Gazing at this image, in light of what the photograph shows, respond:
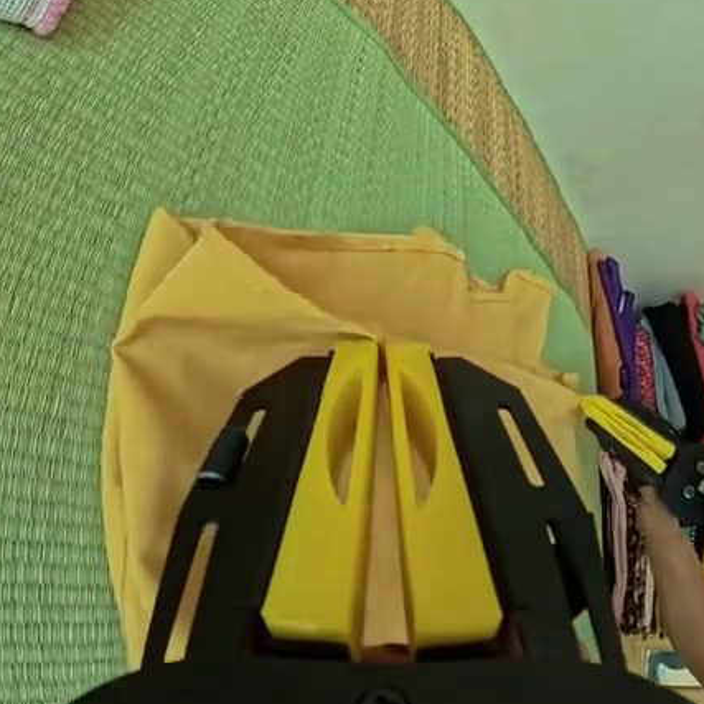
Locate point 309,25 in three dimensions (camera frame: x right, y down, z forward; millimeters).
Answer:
(-45, -312, 383)

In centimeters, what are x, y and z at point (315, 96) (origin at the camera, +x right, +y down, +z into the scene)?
(-3.5, -22.7, 37.9)

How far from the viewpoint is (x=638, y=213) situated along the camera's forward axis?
1231mm

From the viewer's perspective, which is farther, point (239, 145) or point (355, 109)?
point (355, 109)

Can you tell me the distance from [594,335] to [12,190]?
1.389m

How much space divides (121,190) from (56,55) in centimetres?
9.1

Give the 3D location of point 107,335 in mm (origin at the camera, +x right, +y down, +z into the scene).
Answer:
(-124, -9, 219)

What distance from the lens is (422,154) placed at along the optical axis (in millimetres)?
522

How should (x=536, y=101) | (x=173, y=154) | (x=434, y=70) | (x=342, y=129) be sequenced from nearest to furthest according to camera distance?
(x=173, y=154)
(x=342, y=129)
(x=434, y=70)
(x=536, y=101)

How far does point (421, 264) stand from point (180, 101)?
9.38 inches

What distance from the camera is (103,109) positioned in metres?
0.224

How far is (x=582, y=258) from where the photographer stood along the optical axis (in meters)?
1.306

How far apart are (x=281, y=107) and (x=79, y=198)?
19.2 centimetres

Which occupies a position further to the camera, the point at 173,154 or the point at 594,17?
the point at 594,17

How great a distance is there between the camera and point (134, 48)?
24.1 centimetres

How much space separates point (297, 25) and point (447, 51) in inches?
15.35

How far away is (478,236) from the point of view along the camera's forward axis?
0.617 metres

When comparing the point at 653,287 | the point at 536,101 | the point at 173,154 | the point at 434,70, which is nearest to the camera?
the point at 173,154

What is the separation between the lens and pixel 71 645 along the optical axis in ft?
0.558

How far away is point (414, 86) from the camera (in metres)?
0.534

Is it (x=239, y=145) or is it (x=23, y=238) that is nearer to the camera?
(x=23, y=238)

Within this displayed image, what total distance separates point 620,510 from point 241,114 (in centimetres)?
122.7

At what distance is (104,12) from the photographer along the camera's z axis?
0.223m
